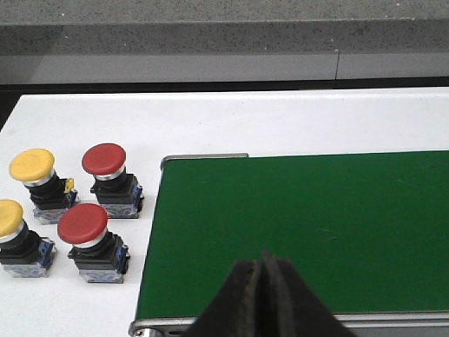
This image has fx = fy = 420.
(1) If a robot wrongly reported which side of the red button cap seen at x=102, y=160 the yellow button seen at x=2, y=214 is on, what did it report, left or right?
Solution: Right
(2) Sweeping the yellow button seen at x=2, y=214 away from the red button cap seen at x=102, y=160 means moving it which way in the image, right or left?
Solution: Left
